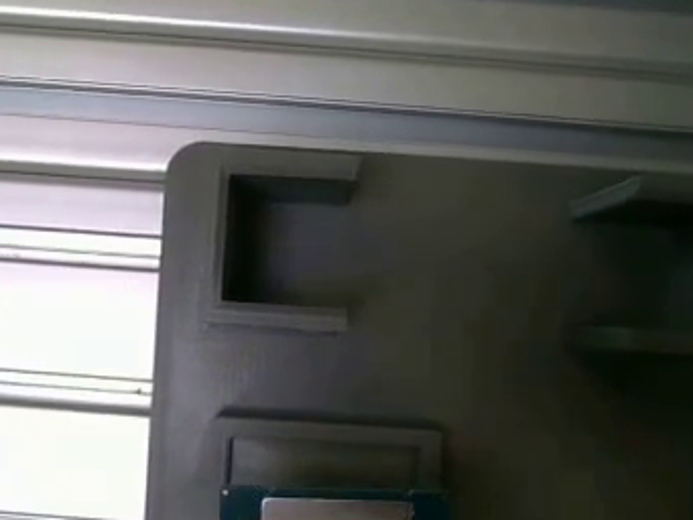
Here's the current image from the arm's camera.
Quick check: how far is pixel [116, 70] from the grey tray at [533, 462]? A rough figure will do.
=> ~0.15 m
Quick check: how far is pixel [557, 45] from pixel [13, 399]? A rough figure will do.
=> ~0.18 m
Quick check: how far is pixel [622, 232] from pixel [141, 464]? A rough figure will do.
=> ~0.14 m
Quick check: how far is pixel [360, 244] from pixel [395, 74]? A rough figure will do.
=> ~0.05 m
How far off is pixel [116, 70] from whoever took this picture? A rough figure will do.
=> ~0.22 m
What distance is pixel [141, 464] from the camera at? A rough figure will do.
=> ~0.21 m
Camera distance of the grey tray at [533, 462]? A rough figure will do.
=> ~0.21 m
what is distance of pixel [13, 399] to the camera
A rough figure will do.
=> ~0.21 m
